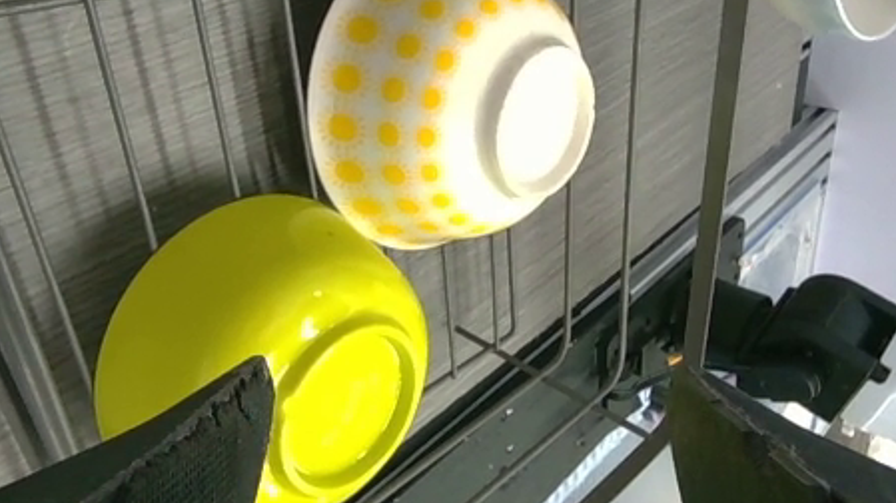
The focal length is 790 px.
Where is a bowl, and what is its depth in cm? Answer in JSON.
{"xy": [268, 278], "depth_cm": 22.4}
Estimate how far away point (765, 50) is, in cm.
58.4
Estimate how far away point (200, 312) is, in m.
0.22
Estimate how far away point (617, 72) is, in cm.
44.2
